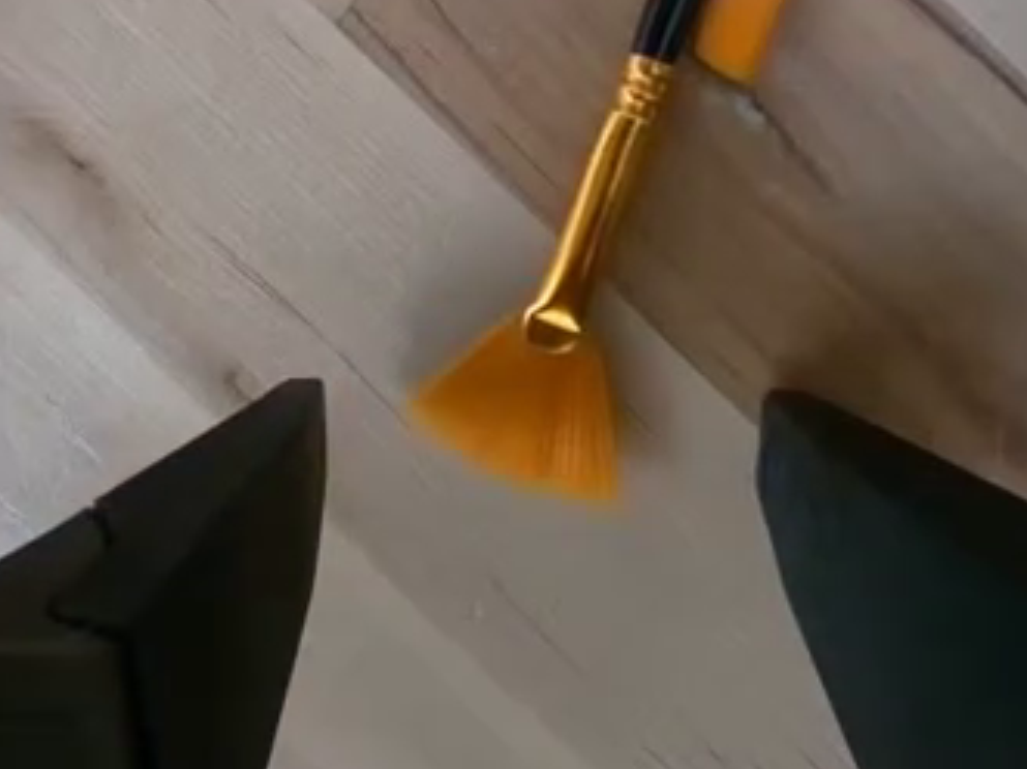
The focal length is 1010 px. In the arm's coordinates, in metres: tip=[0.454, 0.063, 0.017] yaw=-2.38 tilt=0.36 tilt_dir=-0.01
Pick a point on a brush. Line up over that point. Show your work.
Brush: at (519, 401)
Going straight down, the gripper lands at: (561, 449)
Offset right in the image: about -0.004 m
Offset up in the image: about 0.006 m
Image right, in the arm's axes = (cos(yaw), sin(yaw)) = (cos(-2.38), sin(-2.38)) = (-0.724, -0.690)
Image up, in the arm's axes = (-sin(yaw), cos(yaw)) = (0.690, -0.724)
Move = offset right * image right + offset up * image up = -0.004 * (-0.724, -0.690) + 0.006 * (0.690, -0.724) = (0.007, -0.002) m
Target = tip + move = (0.454, 0.063) + (0.007, -0.002) = (0.461, 0.061) m
Length of the move = sqrt(0.007^2 + (-0.002)^2) = 0.007 m
Lined up before the move (within 0.02 m)? 0.007 < 0.02, so yes
